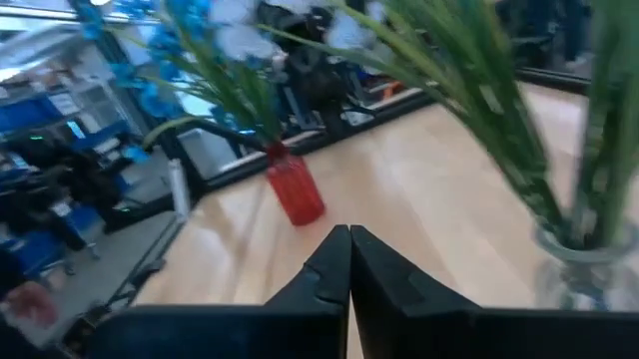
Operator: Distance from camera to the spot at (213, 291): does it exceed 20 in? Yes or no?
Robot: No
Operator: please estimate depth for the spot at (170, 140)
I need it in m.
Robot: I'd estimate 0.723 m.
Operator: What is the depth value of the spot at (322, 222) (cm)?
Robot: Roughly 45.7 cm.
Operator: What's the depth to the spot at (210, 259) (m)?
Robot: 0.492 m.
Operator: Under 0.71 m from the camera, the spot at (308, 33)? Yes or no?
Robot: Yes
